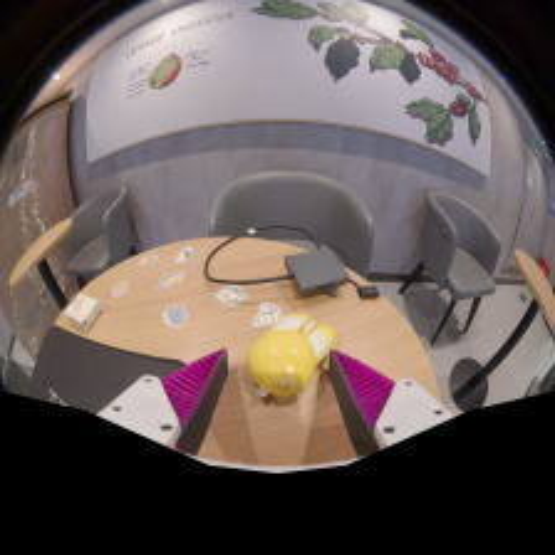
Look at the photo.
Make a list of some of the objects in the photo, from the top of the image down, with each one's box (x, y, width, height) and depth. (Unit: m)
gray chair: [208, 171, 166, 107]; 0.969 m
round wooden table: [55, 238, 384, 228]; 0.263 m
paper sticker: [176, 248, 17, 15]; 0.359 m
paper sticker: [156, 270, 30, 20]; 0.304 m
paper sticker: [111, 280, 18, 17]; 0.283 m
paper sticker: [213, 285, 35, 22]; 0.278 m
paper sticker: [253, 302, 29, 25]; 0.254 m
paper sticker: [164, 305, 24, 22]; 0.247 m

